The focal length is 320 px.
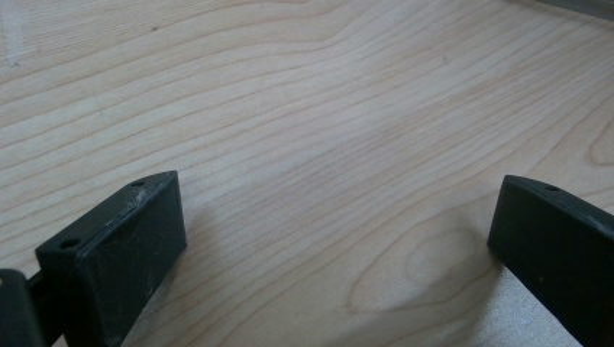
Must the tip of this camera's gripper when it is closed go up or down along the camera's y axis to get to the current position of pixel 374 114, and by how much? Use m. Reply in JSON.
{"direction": "up", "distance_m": 0.029}

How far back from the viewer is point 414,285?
0.300ft

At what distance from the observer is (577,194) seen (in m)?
0.104

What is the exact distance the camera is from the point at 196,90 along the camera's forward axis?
121 mm

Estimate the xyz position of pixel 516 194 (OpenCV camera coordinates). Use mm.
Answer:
(50, 5, 75)

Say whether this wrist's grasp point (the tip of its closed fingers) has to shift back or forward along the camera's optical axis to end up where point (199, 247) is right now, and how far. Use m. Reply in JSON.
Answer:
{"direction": "back", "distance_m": 0.017}

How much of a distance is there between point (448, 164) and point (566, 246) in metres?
0.050

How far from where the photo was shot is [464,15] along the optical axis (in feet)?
0.460

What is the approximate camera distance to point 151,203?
0.072 metres

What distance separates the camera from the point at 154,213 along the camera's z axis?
0.240 feet

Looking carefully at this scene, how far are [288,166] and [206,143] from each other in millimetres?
31

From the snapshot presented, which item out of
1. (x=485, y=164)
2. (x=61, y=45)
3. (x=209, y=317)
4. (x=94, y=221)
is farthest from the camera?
(x=61, y=45)

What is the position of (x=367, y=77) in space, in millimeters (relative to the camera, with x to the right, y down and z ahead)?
(24, -38, 125)

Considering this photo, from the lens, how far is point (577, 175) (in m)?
0.107

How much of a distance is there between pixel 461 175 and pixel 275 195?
0.063 meters

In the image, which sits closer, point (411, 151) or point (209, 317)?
point (209, 317)

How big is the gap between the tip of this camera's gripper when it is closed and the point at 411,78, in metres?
0.057

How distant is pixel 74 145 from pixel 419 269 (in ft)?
0.403

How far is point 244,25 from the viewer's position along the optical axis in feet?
0.446

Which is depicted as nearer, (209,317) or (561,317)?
(561,317)

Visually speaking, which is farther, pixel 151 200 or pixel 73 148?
pixel 73 148

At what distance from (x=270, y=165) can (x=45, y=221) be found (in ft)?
0.239

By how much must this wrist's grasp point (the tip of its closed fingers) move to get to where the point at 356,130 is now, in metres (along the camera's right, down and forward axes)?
(0.008, -0.023, 0.001)

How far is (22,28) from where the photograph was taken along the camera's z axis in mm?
133

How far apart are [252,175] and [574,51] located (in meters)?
0.144

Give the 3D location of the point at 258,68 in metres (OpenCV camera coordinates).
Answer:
(-0.020, -0.042, 0.126)

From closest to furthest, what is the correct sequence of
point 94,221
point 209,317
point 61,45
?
point 94,221, point 209,317, point 61,45
